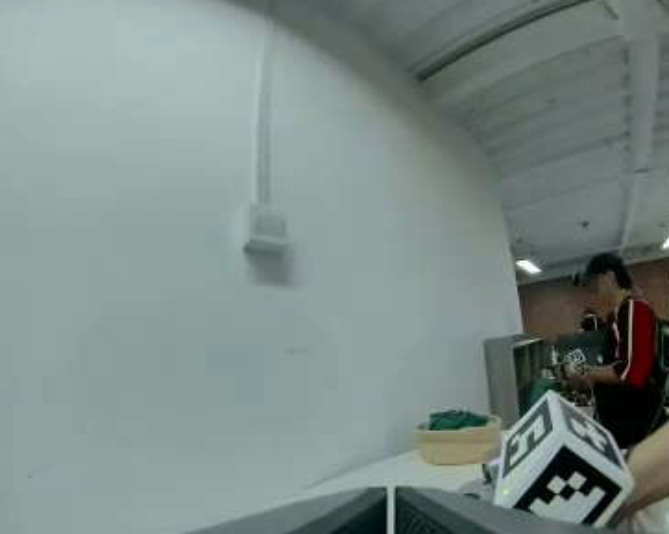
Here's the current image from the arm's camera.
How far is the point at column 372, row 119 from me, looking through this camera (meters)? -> 1.081 meters.
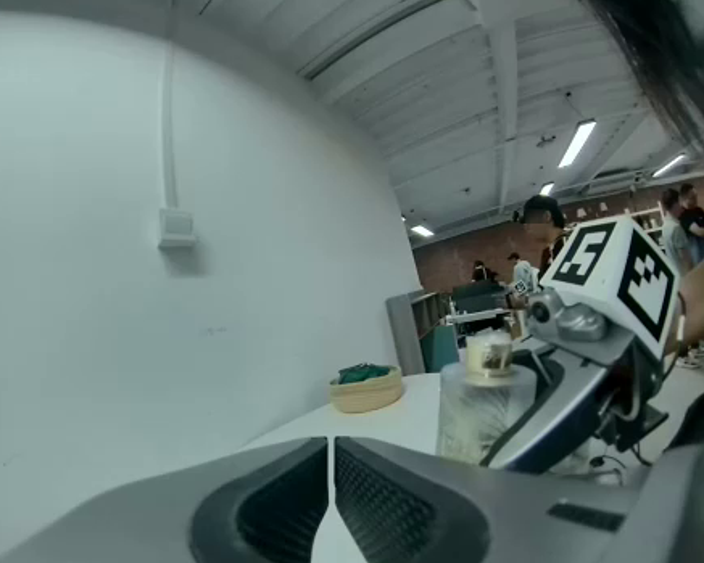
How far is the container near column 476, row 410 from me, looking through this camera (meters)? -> 0.135 meters.
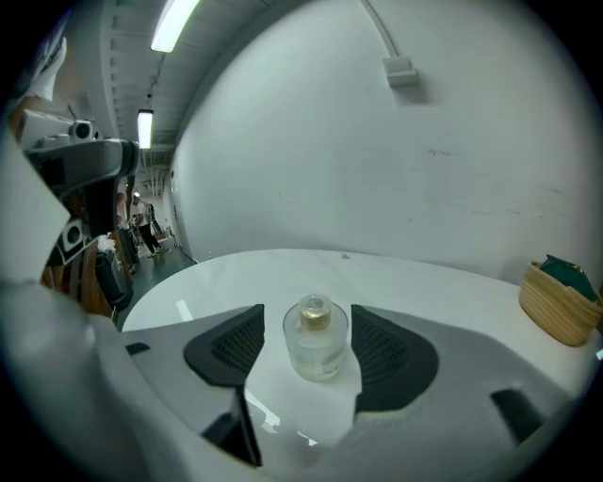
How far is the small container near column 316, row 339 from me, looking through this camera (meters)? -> 0.115 meters.
